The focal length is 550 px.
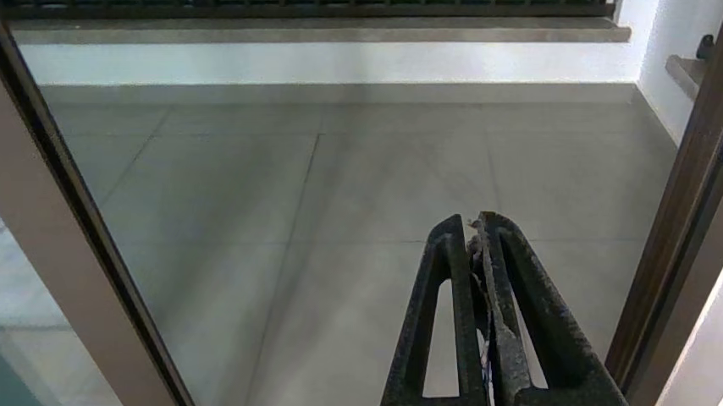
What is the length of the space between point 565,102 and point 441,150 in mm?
508

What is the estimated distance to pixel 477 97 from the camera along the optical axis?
1.921m

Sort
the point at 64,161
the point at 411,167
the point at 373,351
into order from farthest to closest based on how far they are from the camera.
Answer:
the point at 411,167, the point at 373,351, the point at 64,161

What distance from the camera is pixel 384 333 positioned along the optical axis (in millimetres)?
1227

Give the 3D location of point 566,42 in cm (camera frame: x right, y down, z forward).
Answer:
(71.4, -55.7, 185.4)

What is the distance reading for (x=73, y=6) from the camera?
2115 mm

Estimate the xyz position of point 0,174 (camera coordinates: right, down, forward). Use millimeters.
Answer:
(-360, -27, 596)

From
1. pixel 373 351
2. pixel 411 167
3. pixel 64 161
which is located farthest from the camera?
pixel 411 167

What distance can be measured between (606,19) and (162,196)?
157.1 centimetres

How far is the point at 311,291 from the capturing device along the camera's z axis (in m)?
1.344

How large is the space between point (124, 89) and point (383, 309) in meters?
1.402

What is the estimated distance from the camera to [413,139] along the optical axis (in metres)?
1.773

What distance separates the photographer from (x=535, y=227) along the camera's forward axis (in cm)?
144.0

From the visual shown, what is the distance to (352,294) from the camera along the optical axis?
1.322 metres

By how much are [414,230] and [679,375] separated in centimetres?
92.2

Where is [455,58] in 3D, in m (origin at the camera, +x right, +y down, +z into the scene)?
(0.339, -0.509, 1.939)

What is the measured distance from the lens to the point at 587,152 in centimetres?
165.2

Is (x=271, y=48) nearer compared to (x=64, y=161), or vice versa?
(x=64, y=161)

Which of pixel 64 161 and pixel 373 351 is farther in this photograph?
pixel 373 351

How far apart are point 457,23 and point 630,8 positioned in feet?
1.920

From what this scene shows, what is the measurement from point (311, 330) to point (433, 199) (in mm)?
532

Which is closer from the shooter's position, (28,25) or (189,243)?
(189,243)

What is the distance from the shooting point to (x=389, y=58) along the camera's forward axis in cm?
197.0
